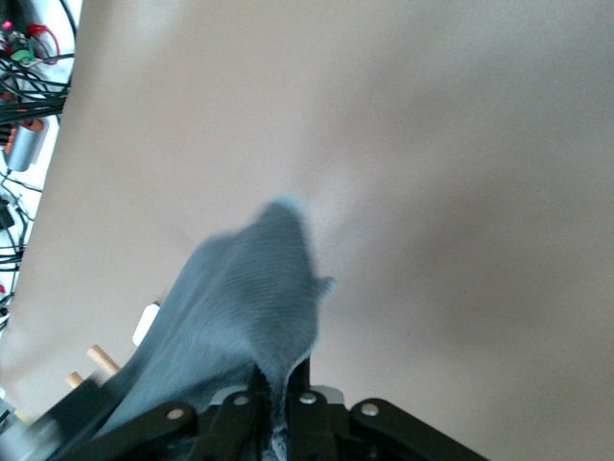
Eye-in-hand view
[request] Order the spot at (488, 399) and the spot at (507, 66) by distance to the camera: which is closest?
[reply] the spot at (507, 66)
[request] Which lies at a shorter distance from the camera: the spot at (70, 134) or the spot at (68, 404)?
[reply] the spot at (68, 404)
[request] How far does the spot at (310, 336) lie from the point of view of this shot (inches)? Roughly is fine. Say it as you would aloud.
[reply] six inches
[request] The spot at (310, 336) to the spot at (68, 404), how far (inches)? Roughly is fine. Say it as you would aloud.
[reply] five inches
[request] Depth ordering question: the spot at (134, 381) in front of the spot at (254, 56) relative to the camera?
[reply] yes
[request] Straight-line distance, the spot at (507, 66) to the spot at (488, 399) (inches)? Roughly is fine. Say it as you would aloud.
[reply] twelve inches
